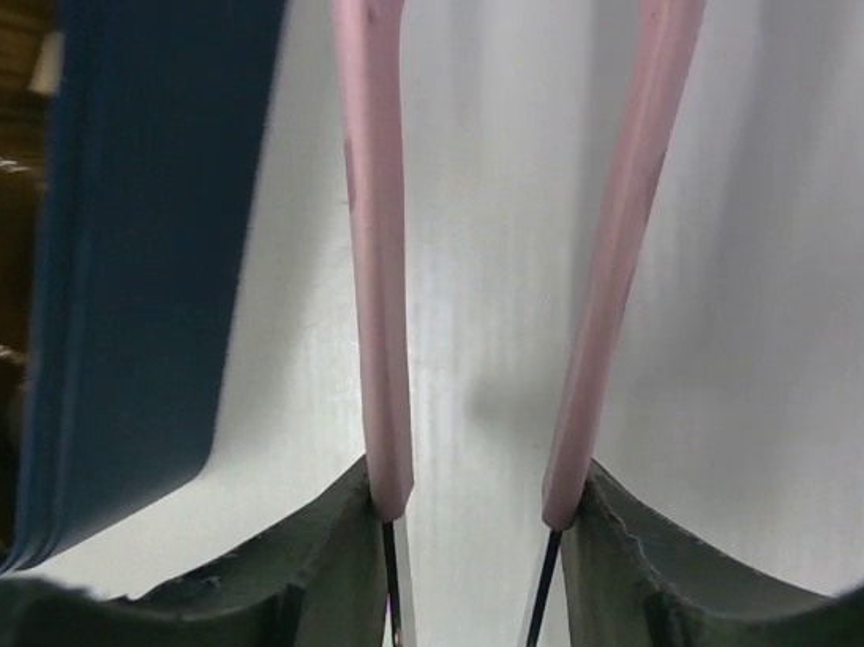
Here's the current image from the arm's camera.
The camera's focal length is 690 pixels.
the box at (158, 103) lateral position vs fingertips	2.4 inches to the left
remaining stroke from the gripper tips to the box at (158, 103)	1.8 inches
